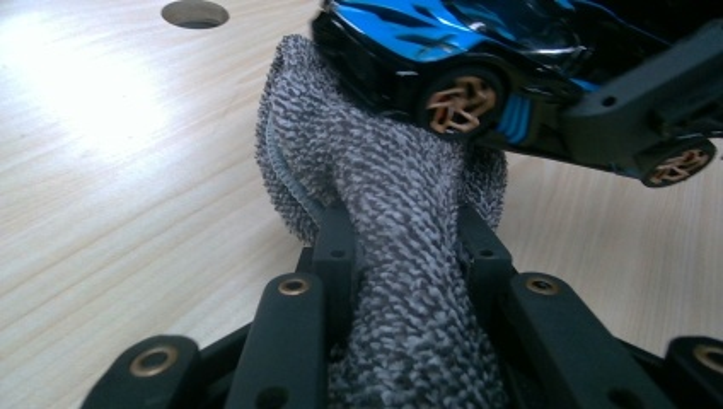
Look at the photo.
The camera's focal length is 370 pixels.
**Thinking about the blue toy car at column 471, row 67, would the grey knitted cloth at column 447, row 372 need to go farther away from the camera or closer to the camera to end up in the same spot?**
farther

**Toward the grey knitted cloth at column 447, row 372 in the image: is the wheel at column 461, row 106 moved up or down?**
down

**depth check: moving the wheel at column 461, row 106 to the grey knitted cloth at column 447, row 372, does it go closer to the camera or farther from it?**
closer

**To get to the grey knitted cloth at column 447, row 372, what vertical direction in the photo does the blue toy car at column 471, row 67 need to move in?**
down

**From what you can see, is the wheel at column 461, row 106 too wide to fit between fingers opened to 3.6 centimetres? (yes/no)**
no

